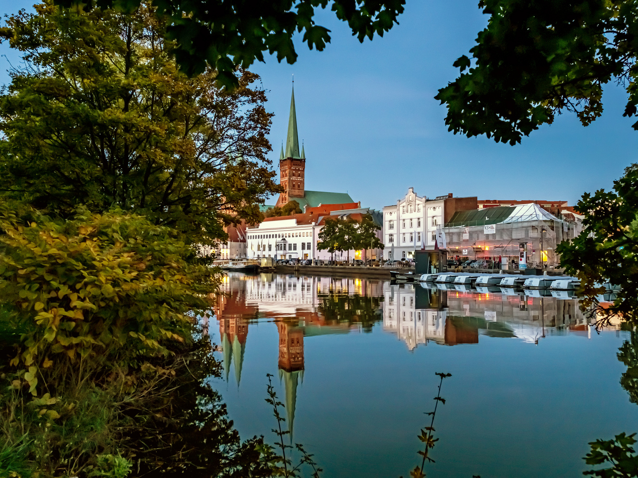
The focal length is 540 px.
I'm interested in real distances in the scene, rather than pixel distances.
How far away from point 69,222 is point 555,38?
6.26 m

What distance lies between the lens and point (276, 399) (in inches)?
360

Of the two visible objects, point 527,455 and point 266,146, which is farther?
point 266,146

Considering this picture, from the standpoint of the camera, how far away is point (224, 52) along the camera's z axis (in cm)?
278

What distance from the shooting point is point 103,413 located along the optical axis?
609 cm

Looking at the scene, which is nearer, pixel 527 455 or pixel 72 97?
pixel 527 455

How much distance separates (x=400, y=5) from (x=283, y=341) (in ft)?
42.8

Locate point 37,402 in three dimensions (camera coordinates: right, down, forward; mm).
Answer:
(-2818, 1645, 5455)

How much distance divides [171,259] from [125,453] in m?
2.65

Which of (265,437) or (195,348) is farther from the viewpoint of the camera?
(195,348)

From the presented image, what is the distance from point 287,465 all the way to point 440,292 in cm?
3060

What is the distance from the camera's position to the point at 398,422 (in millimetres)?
7922

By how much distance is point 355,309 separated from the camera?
25.4 m

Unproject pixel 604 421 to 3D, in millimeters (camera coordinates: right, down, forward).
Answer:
(4317, 2752, 8004)

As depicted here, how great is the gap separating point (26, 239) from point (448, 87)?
15.4 ft

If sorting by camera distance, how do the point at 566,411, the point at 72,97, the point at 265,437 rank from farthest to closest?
the point at 72,97 → the point at 566,411 → the point at 265,437

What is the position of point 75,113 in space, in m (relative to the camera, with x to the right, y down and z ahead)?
(-5.17, -2.67, 11.55)

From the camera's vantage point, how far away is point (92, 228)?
6539 millimetres

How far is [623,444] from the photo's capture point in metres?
4.48

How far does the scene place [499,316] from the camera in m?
21.7

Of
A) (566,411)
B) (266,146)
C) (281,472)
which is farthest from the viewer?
(266,146)

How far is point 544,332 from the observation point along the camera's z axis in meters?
17.6

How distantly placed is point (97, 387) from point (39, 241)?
1.89 m
